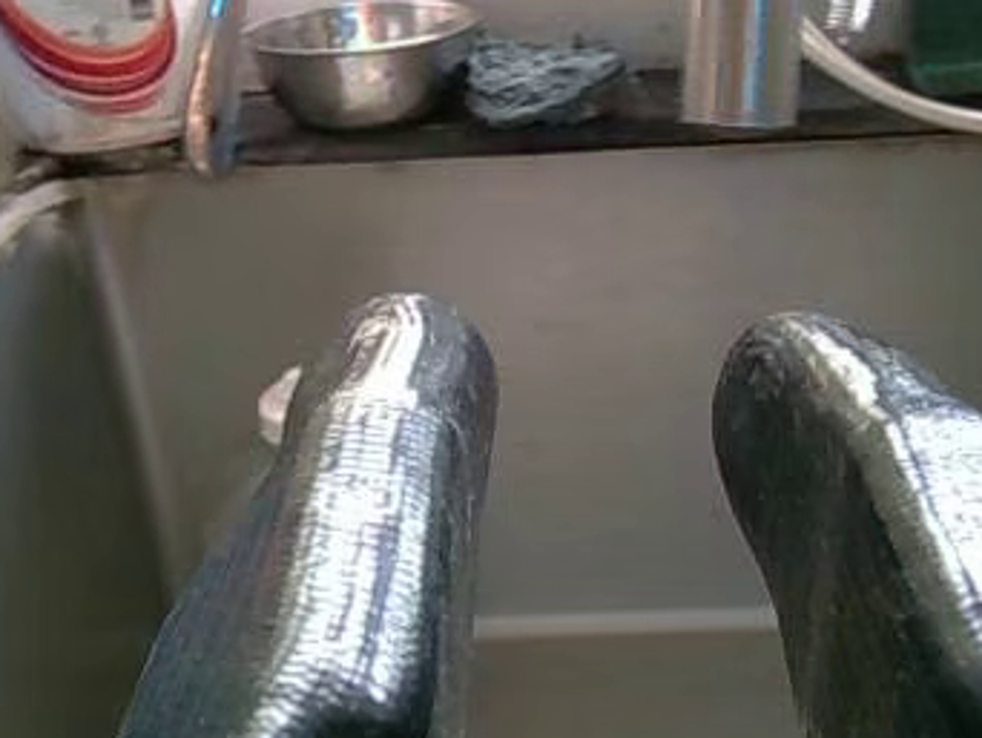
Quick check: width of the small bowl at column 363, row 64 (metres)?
0.074 m.
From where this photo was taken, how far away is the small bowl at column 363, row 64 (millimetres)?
403 mm.
